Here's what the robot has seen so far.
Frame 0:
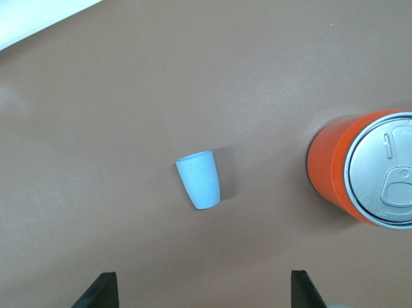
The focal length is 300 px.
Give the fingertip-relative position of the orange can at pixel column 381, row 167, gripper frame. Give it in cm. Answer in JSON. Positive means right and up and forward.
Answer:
{"right_cm": 23.3, "up_cm": 3.2, "forward_cm": 24.7}
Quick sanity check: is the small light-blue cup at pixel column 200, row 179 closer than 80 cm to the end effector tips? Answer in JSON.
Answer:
{"answer": true}
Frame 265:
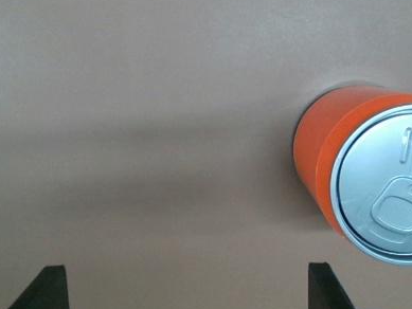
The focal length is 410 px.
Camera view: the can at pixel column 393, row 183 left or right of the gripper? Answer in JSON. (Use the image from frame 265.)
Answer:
{"answer": "right"}
